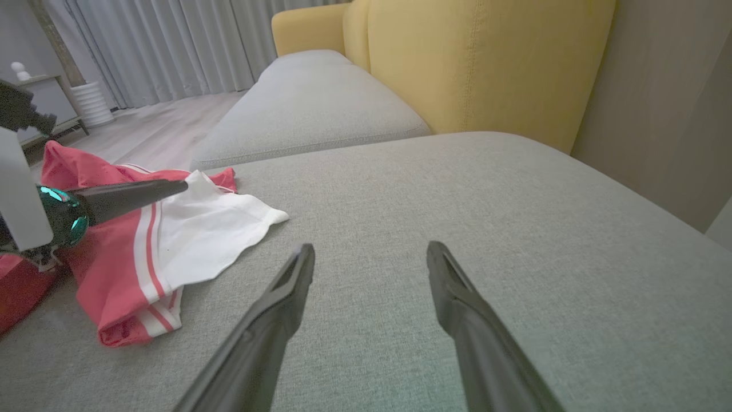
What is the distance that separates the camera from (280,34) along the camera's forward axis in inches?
94.15

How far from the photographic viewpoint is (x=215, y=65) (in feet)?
10.305

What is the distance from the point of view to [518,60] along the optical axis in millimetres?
514

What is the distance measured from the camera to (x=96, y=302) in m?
0.189

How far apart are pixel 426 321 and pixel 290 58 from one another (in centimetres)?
235.1

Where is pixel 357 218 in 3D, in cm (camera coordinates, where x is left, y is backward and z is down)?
(1.0, -27.0, -1.1)

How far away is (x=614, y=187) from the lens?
0.301 meters

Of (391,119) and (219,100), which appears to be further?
(219,100)

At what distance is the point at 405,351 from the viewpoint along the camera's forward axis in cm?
17.2

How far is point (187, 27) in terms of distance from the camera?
9.505 ft

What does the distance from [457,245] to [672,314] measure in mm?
145

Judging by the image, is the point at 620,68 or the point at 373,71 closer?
the point at 620,68

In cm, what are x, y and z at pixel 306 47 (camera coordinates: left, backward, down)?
(52.9, -244.8, -159.3)

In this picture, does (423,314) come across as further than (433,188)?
No

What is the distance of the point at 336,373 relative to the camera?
16.5 cm

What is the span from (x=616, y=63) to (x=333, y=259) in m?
0.684

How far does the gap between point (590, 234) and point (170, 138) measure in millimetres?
2394
